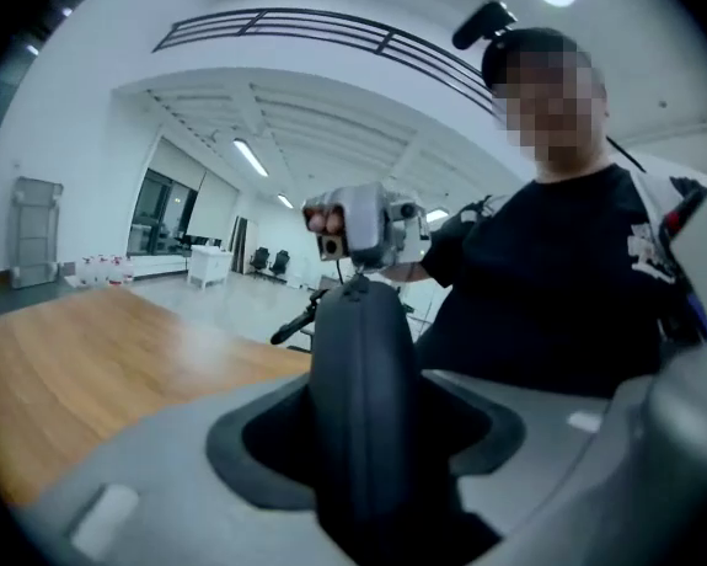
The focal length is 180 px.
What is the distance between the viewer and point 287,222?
191.21 inches

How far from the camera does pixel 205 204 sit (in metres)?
3.294

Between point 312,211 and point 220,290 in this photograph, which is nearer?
point 312,211

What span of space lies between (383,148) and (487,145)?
113.6 centimetres

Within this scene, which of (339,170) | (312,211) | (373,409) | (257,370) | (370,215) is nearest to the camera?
(373,409)

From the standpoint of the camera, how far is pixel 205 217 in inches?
134.78

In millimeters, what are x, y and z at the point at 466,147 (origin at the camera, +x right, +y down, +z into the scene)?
(906, -1108, 1146)

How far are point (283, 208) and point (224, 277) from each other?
2456 millimetres

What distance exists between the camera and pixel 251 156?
2.066 metres

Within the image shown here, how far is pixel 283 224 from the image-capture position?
15.945 ft

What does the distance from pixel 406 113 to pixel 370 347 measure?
5.421 feet

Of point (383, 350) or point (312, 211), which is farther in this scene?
point (312, 211)

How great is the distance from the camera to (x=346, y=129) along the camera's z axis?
64.49 inches

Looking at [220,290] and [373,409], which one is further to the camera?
[220,290]

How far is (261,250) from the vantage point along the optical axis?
4861mm

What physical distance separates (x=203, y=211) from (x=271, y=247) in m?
2.005

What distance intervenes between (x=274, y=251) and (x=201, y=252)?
2334 millimetres

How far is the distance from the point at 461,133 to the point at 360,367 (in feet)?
5.458

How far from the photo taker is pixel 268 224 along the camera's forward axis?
481.3 cm

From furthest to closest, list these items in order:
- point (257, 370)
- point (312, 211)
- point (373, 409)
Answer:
point (257, 370) → point (312, 211) → point (373, 409)

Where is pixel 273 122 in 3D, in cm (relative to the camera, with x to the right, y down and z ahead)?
(-95.2, -186.8, 166.8)

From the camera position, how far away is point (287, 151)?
7.453 feet

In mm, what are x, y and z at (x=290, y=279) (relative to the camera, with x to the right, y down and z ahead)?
(-1779, -87, 5120)
